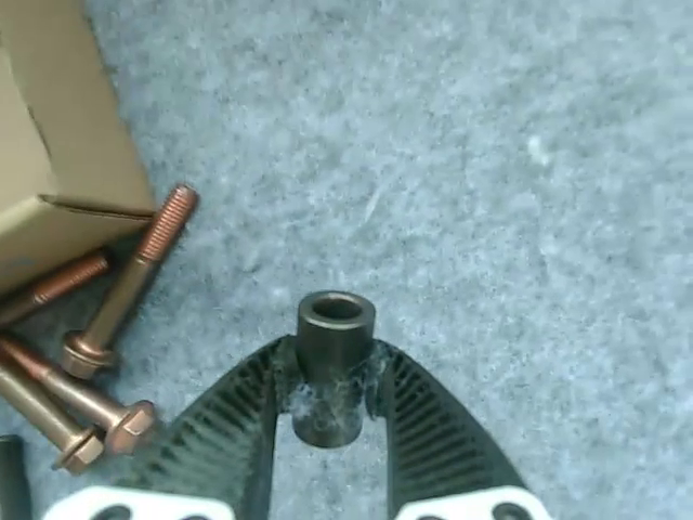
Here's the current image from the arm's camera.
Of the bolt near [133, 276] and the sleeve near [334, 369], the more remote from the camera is the bolt.
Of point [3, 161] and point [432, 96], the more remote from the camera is point [432, 96].
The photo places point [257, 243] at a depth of 170 millimeters.
